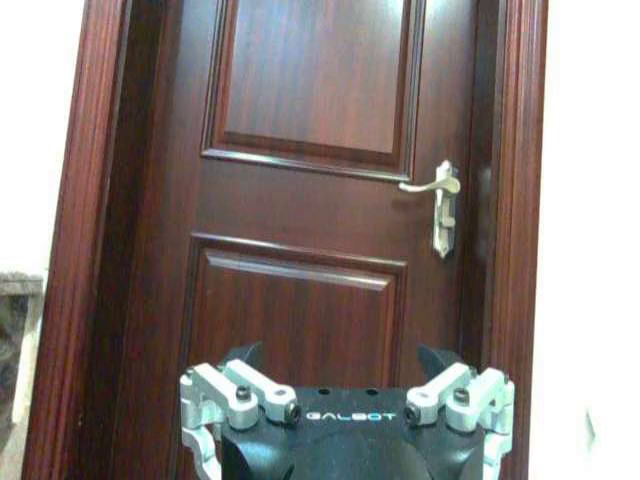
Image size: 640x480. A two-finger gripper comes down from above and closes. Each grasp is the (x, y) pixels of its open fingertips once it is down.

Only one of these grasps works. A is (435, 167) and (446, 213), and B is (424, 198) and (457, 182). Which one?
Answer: A

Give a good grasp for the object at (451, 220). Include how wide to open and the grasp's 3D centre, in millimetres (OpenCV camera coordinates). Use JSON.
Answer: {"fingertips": [[429, 170], [432, 206]], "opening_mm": 55, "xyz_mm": [211, -83, 641]}

